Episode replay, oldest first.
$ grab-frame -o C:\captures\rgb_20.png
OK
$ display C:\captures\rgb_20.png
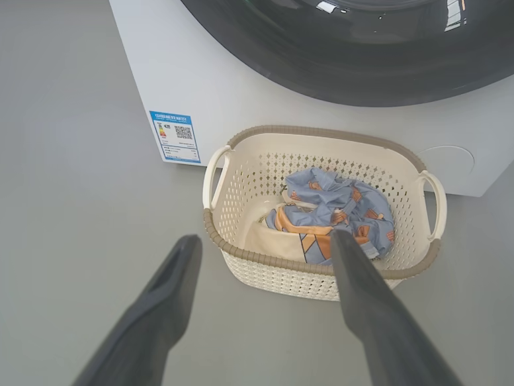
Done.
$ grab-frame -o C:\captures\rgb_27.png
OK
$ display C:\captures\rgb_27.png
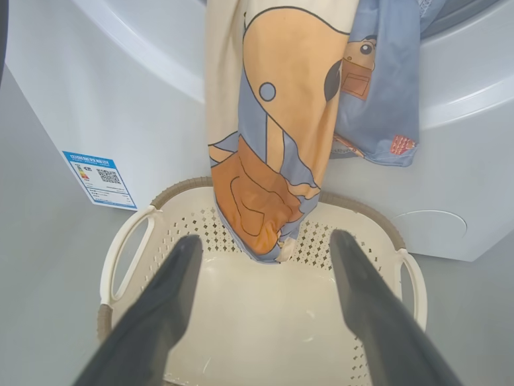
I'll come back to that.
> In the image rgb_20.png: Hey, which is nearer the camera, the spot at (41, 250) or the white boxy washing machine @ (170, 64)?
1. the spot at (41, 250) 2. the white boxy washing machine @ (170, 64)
2
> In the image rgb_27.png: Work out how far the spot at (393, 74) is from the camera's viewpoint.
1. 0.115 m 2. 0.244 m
2
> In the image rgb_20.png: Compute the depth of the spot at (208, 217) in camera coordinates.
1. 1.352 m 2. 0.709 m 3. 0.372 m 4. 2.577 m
3
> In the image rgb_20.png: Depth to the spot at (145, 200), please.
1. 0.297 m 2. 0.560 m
2
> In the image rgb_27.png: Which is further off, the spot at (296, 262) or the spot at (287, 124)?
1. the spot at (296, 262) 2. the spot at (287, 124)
1
